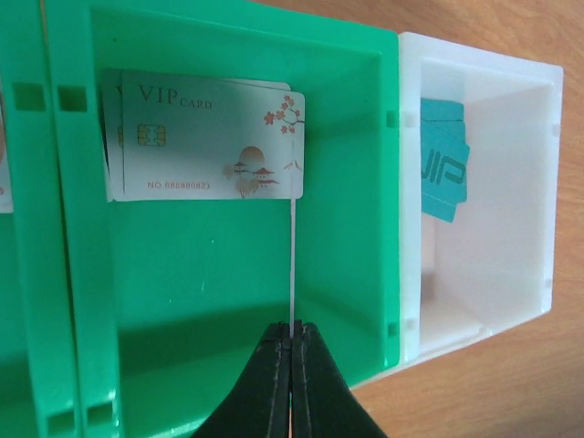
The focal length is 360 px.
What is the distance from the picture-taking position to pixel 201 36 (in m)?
0.116

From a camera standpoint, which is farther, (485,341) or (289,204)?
(485,341)

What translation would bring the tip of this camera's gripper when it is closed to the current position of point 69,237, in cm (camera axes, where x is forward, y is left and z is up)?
(0.0, 6.0, 2.8)

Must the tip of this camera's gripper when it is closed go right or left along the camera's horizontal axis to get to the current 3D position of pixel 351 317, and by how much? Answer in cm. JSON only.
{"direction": "right", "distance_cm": 2.9}

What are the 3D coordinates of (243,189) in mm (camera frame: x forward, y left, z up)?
(173, 22, 13)

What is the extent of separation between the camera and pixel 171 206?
18.0cm

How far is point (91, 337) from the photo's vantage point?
0.099 meters

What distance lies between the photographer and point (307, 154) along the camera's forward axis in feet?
0.628

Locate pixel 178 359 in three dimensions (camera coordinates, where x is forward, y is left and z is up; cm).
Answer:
(18.9, 5.9, -7.6)

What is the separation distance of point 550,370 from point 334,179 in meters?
0.363

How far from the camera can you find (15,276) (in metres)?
0.154

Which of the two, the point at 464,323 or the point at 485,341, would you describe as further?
the point at 485,341

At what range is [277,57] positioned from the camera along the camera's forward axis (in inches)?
5.51

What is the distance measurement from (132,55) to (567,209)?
16.08 inches

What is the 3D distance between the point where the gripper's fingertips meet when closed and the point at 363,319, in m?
0.075

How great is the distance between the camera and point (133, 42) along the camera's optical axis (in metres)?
0.119

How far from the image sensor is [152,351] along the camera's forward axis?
0.182m

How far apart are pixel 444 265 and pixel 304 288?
0.121 metres

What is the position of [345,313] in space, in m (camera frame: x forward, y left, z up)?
(0.174, -0.027, -0.047)

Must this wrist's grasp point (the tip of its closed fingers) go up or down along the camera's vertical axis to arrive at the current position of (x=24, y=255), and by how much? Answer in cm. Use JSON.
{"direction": "up", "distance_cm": 2.3}

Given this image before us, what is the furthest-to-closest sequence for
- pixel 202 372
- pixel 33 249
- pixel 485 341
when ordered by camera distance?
pixel 485 341 > pixel 202 372 > pixel 33 249

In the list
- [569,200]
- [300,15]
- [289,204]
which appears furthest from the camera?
[569,200]

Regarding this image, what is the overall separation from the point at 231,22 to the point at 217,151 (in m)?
0.064

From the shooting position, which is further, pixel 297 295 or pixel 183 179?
pixel 297 295

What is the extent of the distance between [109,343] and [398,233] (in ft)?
0.371

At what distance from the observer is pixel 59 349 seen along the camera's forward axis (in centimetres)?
9.7

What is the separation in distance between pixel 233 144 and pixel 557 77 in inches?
7.13
